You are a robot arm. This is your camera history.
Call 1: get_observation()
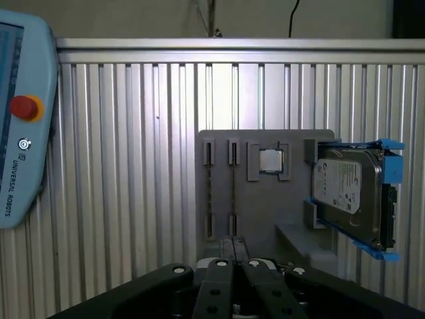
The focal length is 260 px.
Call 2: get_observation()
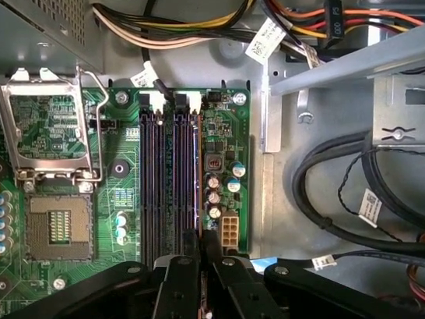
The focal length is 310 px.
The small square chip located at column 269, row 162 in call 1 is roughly 34 millimeters across.
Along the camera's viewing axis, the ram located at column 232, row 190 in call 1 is 392 millimeters out.
